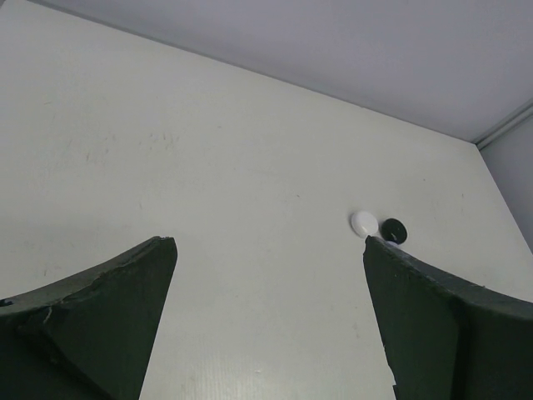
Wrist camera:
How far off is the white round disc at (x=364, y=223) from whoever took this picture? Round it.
22 inches
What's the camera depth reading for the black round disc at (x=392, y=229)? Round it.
22 inches
